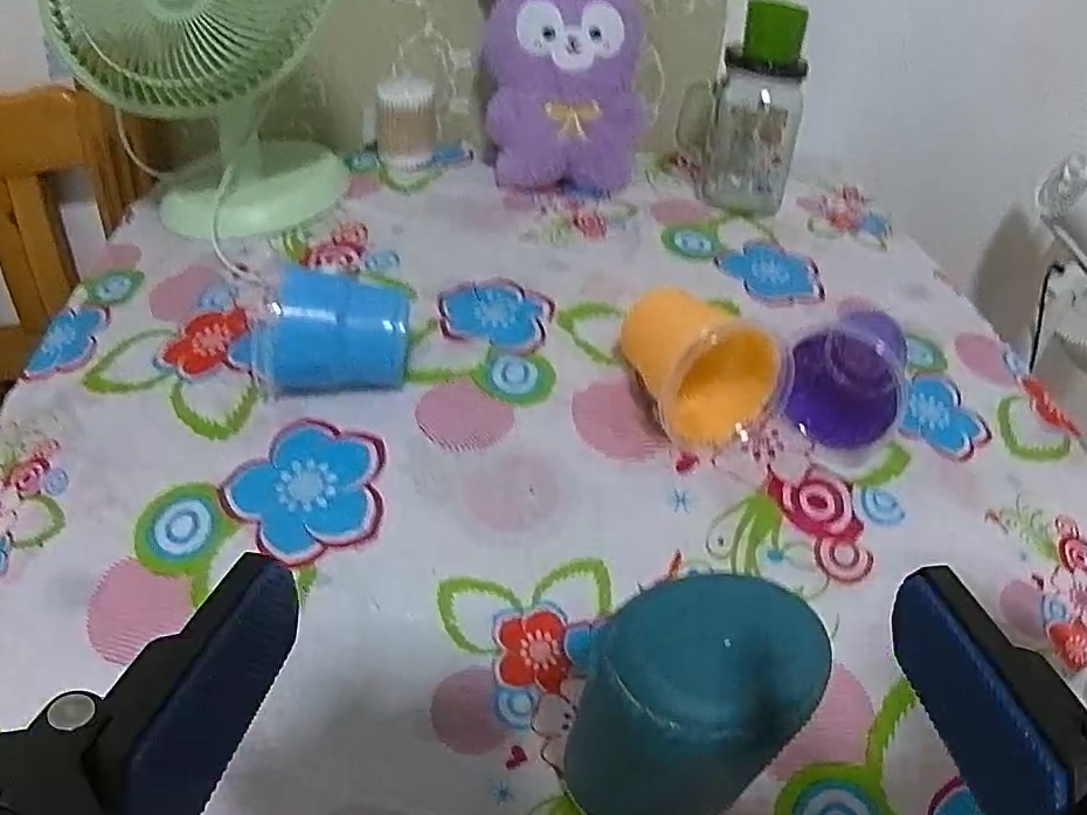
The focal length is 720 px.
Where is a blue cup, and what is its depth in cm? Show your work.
Position in the image: (339, 335)
Edge pixels: (329, 392), (332, 272)
Span in the image = √((332 - 329)² + (392 - 272)²) = 120 px
Physical span ≈ 6.5 cm
Distance = focal length × physical span / span in the image = 720 × 6.5 / 120 = 39.0 cm
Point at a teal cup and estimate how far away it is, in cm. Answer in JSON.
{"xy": [690, 709], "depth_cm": 15.6}
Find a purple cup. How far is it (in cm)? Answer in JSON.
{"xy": [847, 375], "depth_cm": 39.1}
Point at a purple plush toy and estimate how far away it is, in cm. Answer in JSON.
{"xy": [567, 77], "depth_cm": 56.4}
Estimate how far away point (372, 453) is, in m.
0.355
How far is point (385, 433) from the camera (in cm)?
36.8
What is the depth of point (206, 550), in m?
0.292
